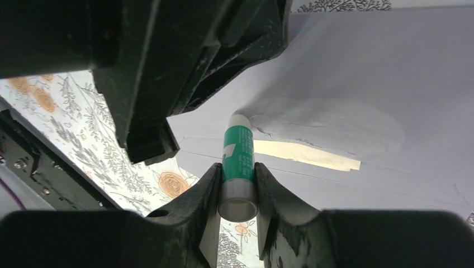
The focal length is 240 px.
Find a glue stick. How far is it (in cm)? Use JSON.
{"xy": [238, 153], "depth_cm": 13.6}
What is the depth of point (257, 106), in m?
0.169
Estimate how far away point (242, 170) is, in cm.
12.5
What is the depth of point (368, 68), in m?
0.132
